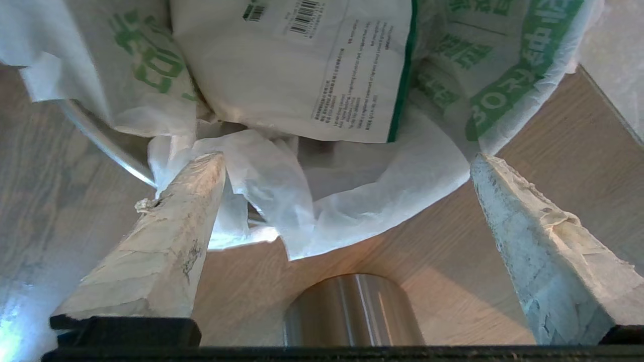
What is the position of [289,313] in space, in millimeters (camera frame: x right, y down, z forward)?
(-65, 247, 613)

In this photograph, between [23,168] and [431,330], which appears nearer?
[23,168]

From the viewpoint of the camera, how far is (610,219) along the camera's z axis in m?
0.637

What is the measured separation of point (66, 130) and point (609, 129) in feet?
2.744

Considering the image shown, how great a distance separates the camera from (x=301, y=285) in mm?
600

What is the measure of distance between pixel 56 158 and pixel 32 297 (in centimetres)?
28.4

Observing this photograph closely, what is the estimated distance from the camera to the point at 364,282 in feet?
1.917

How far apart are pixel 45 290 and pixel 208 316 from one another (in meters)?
0.272

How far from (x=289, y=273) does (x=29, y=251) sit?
1.352 ft

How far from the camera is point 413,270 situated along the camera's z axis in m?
0.626

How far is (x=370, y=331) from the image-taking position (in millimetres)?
497

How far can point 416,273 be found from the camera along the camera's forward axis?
2.067 feet

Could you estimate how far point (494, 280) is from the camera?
66.6 cm

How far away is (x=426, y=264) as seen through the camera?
0.624m

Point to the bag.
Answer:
(443,171)

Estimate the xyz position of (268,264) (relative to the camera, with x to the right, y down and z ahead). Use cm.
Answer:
(-9.6, 14.4, 57.0)

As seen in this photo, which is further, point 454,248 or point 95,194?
point 454,248

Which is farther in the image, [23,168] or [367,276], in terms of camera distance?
[367,276]
